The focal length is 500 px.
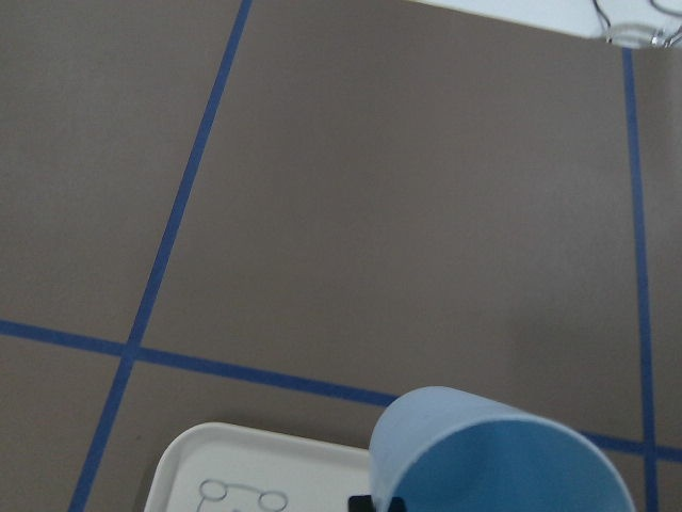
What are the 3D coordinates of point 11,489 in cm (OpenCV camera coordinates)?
(-22.0, 15.3, 32.7)

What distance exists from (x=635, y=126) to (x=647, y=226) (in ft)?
0.365

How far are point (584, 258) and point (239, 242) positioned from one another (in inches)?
11.72

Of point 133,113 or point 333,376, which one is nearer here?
point 333,376

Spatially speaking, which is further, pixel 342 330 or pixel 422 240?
pixel 422 240

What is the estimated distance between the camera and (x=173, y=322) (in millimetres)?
378

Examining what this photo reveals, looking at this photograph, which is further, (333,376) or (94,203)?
(94,203)

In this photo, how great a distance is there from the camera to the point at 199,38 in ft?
1.572

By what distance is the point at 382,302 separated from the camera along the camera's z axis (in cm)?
40.1

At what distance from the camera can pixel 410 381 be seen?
1.245 ft

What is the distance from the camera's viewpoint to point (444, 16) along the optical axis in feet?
1.707

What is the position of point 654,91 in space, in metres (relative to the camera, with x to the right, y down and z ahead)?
(0.323, -0.173, 0.509)

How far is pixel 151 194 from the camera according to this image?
41.5 centimetres

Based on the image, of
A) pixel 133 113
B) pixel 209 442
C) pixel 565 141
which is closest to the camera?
pixel 209 442

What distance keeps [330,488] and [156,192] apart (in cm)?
27.1

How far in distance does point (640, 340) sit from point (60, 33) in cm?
58.8

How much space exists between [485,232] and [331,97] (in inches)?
7.48

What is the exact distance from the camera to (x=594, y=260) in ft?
1.419

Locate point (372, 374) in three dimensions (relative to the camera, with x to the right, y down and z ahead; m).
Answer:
(0.024, 0.089, 0.379)

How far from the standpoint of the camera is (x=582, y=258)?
432 mm

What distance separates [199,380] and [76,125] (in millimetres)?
252

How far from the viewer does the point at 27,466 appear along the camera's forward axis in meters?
0.333

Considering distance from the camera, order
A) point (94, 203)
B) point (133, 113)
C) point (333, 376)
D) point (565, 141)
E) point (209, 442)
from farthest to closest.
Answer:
point (565, 141) → point (133, 113) → point (94, 203) → point (333, 376) → point (209, 442)
